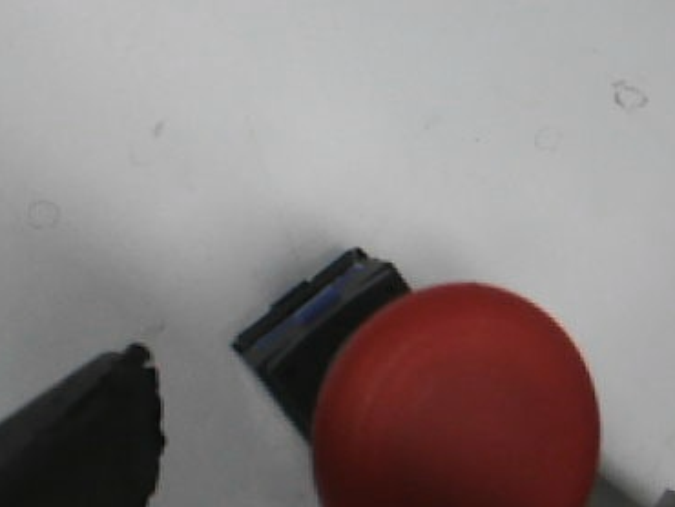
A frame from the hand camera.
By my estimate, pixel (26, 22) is seventeen centimetres from the camera.
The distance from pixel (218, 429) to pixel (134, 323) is three centimetres.
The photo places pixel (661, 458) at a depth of twenty-one centimetres.
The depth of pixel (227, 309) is eighteen centimetres.
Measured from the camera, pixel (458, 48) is twenty centimetres away.
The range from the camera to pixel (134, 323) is eighteen centimetres.
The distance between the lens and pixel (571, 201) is twenty centimetres.
